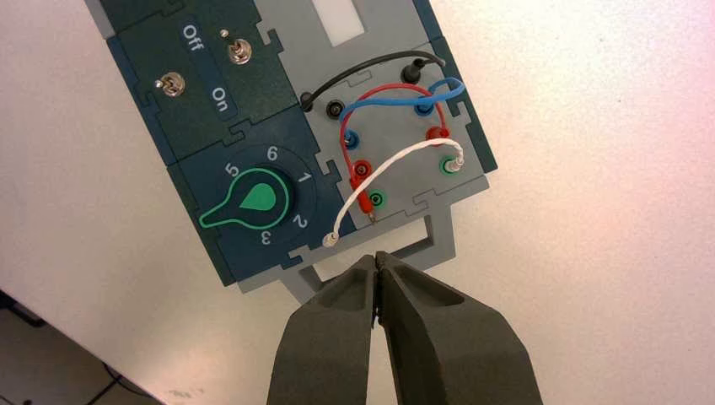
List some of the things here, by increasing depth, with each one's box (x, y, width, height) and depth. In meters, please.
1. blue cable: [340, 77, 125, 45]; 0.226 m
2. white cable: [323, 138, 142, 109]; 0.232 m
3. black cable: [301, 51, 144, 60]; 0.249 m

